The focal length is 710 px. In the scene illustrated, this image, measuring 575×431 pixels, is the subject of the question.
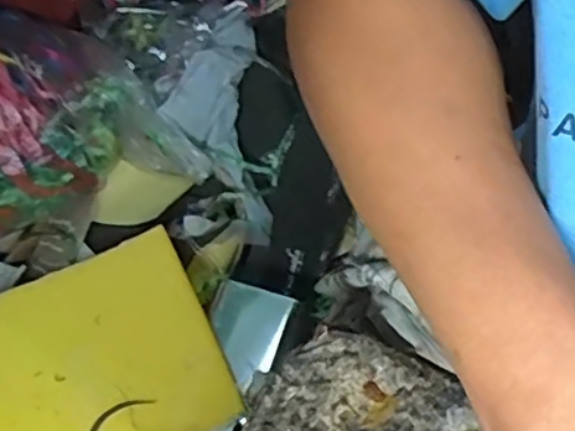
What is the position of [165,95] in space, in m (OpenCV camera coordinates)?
(-0.136, -0.137, 0.846)

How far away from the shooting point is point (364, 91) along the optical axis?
0.271 metres

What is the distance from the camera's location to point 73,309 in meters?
0.779

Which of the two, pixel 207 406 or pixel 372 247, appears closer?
pixel 372 247

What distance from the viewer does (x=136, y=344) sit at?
775 millimetres

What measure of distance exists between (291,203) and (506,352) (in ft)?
2.181

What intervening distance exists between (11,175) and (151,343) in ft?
0.719

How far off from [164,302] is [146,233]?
0.082 metres

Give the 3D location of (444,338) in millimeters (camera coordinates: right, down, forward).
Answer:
(56, 44, 248)

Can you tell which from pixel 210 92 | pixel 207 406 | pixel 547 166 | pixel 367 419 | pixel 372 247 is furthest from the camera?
pixel 210 92

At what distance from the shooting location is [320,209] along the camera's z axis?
2.932ft

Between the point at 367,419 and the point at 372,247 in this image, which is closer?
the point at 367,419

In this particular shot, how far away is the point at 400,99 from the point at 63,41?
607 millimetres

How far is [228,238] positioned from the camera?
87.0 cm

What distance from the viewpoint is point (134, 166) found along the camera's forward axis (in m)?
0.845

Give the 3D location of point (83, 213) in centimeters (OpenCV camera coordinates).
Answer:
(-23.2, -0.2, 87.1)

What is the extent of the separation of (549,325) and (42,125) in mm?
635

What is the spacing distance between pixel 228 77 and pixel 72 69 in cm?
17.9

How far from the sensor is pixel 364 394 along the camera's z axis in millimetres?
378

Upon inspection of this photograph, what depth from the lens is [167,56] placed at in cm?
85.2

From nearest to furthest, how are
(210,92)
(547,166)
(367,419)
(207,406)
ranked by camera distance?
(547,166) → (367,419) → (207,406) → (210,92)

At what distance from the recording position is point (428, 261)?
24.9 cm
